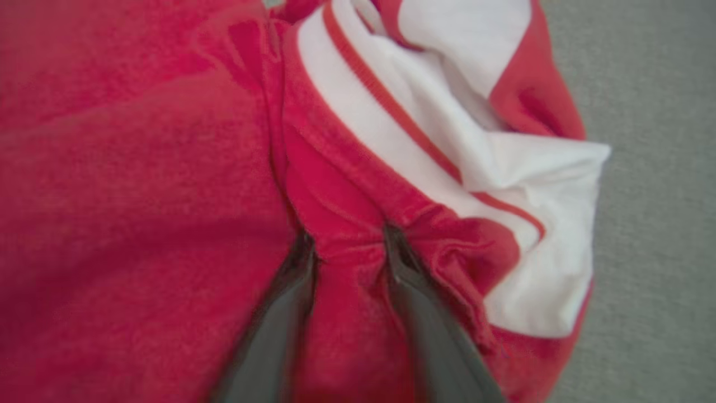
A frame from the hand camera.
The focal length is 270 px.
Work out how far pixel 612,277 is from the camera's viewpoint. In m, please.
0.095

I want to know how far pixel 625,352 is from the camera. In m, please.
0.089

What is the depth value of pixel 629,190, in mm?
103

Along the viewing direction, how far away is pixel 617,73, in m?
0.119

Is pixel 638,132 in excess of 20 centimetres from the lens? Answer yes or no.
no

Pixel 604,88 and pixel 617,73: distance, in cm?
1.4

